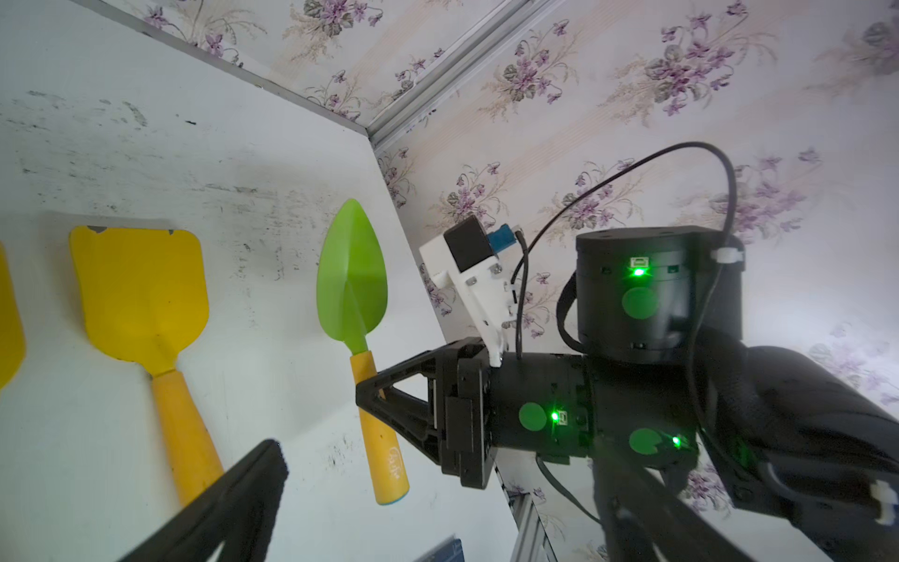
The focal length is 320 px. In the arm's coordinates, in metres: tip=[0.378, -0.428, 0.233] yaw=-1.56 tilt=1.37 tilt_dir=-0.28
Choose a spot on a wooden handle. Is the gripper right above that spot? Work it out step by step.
Wooden handle: pixel (195, 463)
Going straight down, the gripper lands at: (143, 523)
Offset right in the image ~ 0.004 m
Offset up in the image ~ 0.028 m
Image right, in the arm's axes = (cos(yaw), sin(yaw)) = (cos(-1.56), sin(-1.56)) = (0.011, -1.000)
Image up, in the arm's axes = (-sin(yaw), cos(yaw)) = (1.000, 0.011)
Move = offset right * image right + offset up * image up = 0.004 * (0.011, -1.000) + 0.028 * (1.000, 0.011) = (0.028, -0.004) m
Goal = tip + move = (0.378, -0.428) + (0.028, -0.004) = (0.406, -0.432) m
Length of the move = sqrt(0.028**2 + (-0.004)**2) = 0.028 m
Lined up (within 0.02 m)? 0.028 >= 0.02, so no
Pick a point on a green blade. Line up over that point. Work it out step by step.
Green blade: pixel (351, 285)
Going straight down, the gripper lands at: (143, 523)
Offset right in the image ~ 0.019 m
Offset up in the image ~ 0.129 m
Image right, in the arm's axes = (cos(yaw), sin(yaw)) = (cos(-1.56), sin(-1.56)) = (0.011, -1.000)
Image up, in the arm's axes = (-sin(yaw), cos(yaw)) = (1.000, 0.011)
Move = offset right * image right + offset up * image up = 0.019 * (0.011, -1.000) + 0.129 * (1.000, 0.011) = (0.129, -0.018) m
Goal = tip + move = (0.378, -0.428) + (0.129, -0.018) = (0.507, -0.446) m
Length of the move = sqrt(0.129**2 + (-0.018)**2) = 0.130 m
Already lined up (within 0.02 m)? 0.130 >= 0.02, so no
